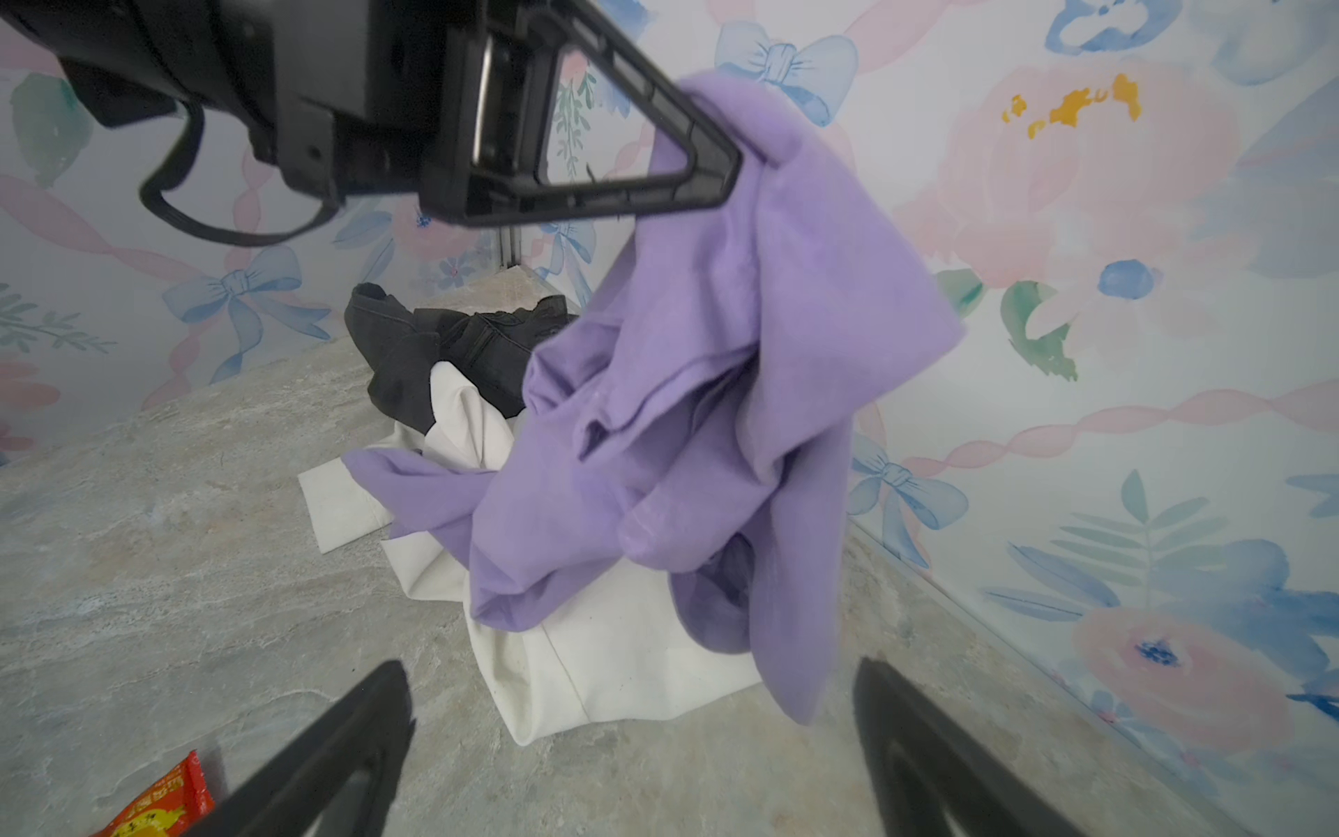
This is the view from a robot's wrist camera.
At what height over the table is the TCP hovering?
Approx. 14.1 inches
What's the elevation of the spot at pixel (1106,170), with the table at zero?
Approx. 14.9 inches
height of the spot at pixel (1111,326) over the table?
Approx. 11.6 inches
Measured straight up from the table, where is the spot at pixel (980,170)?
Approx. 13.9 inches
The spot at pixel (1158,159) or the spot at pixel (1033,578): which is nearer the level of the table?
The spot at pixel (1033,578)
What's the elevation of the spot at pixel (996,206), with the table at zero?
Approx. 13.2 inches
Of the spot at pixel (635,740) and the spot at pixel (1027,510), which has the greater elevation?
The spot at pixel (1027,510)
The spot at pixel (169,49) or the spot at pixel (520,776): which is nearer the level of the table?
The spot at pixel (520,776)
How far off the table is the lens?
Approx. 18.2 inches
